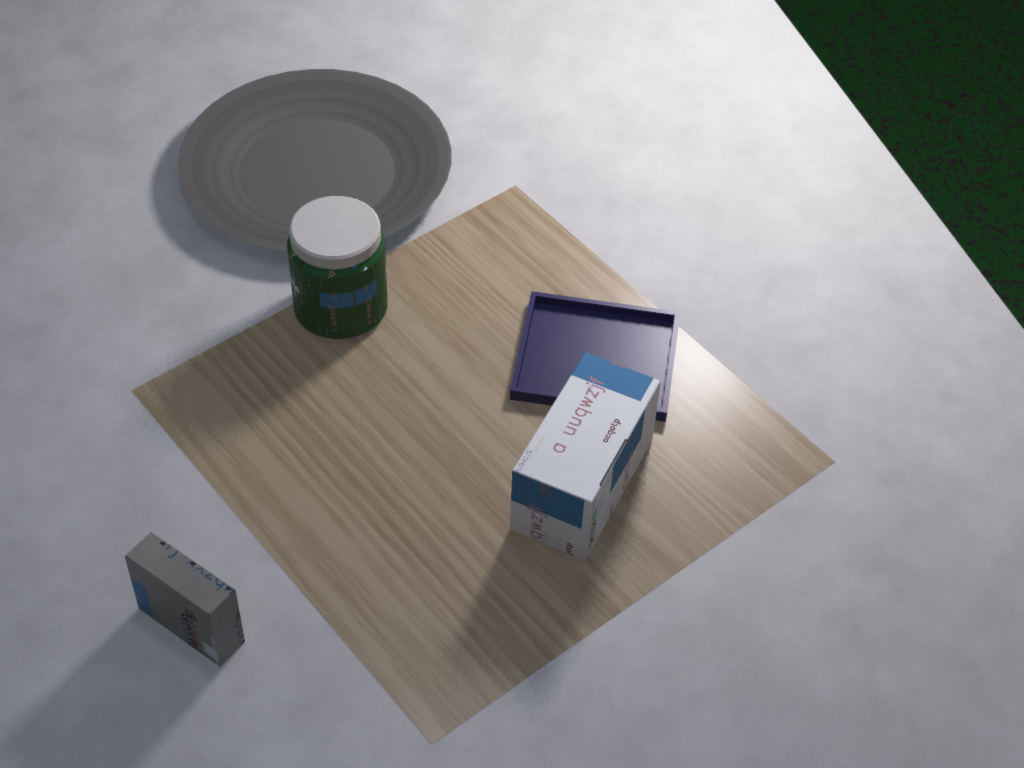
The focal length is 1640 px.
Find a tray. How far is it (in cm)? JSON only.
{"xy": [595, 333], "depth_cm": 142.2}
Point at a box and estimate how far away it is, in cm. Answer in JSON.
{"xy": [583, 455], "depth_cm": 124.1}
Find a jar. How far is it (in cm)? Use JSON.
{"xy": [337, 267], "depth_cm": 134.3}
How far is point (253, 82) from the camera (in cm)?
159.6
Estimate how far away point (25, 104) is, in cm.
160.0
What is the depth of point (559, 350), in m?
1.408
